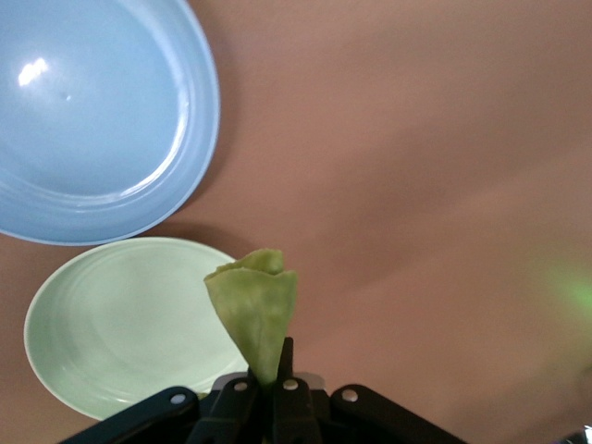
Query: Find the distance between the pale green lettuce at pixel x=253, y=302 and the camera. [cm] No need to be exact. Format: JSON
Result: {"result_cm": 13}
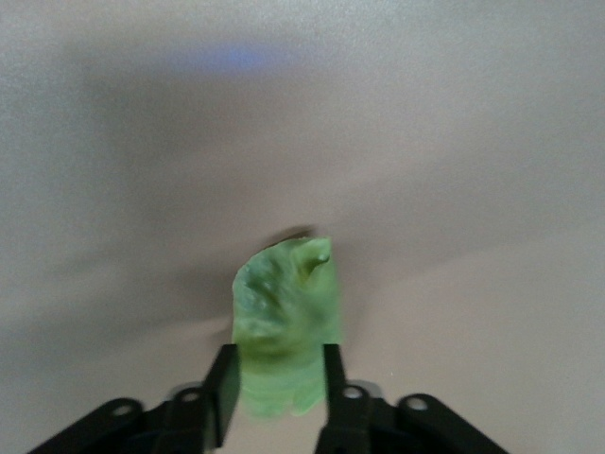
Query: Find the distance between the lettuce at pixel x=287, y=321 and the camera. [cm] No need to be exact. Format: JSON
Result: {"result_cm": 16}
